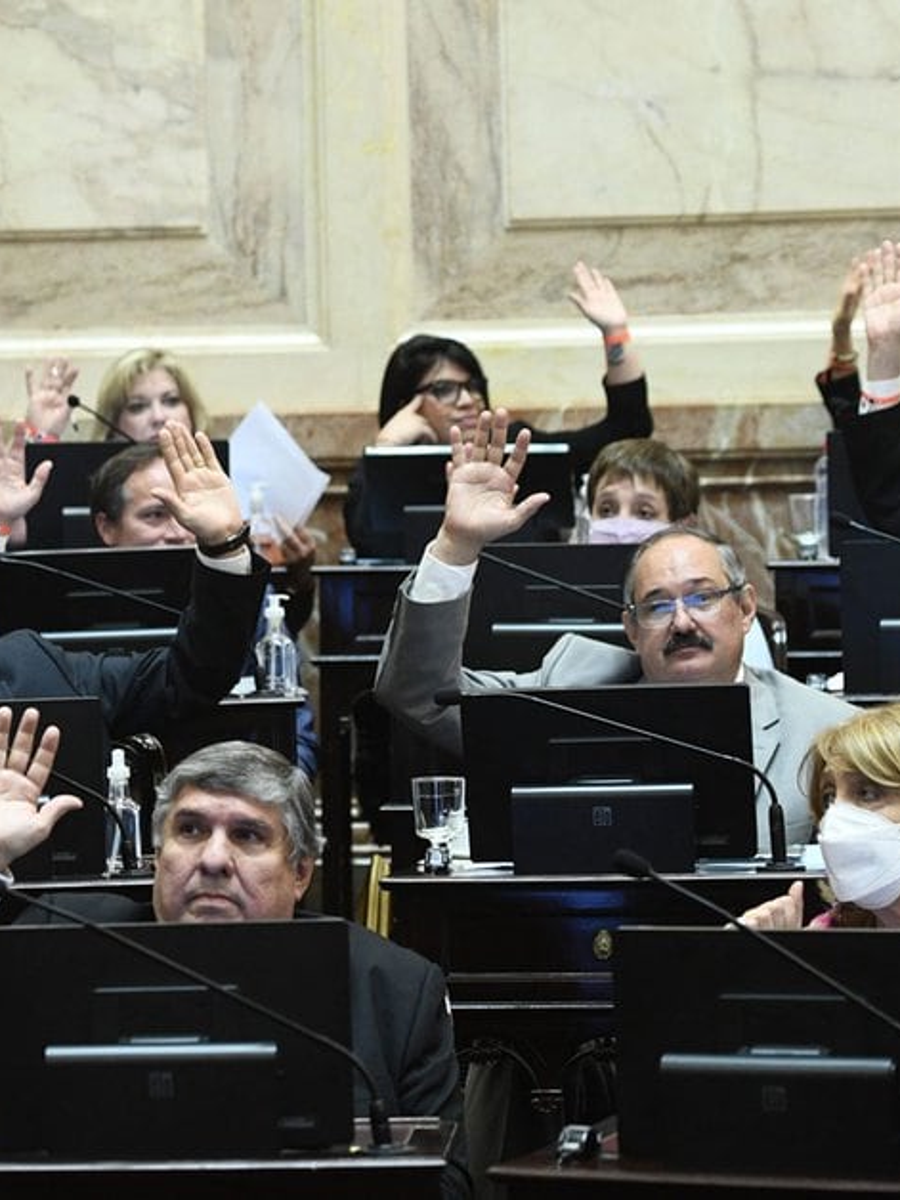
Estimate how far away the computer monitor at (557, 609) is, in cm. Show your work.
Opposite edges: (470, 611), (621, 611)
Actual size: about 31.1 cm
Size in the image = 621 - 470 = 151 px
Focal length: about 6150 px
Depth = focal length * actual size / size in the image = 6150 * 31.1 / 151 = 1266.7 cm
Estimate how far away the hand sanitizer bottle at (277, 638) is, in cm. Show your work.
Opposite edges: (271, 593), (282, 697)
Actual size: about 23.0 cm
Size in the image = sqrt((282 - 271)^2 + (697 - 593)^2) = 105 px
Depth = focal length * actual size / size in the image = 6150 * 23.0 / 105 = 1347.1 cm
